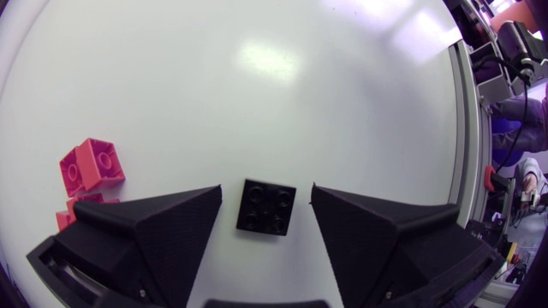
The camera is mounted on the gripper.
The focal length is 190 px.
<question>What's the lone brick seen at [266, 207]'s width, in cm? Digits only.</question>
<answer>3.0</answer>
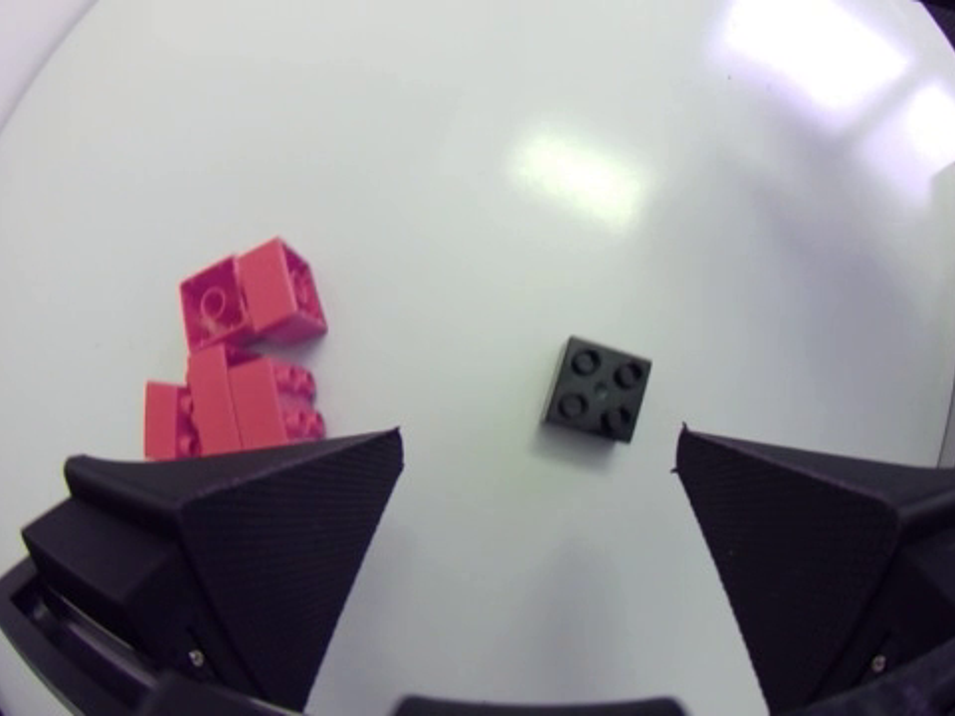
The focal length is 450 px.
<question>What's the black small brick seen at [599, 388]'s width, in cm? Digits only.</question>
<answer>3.1</answer>
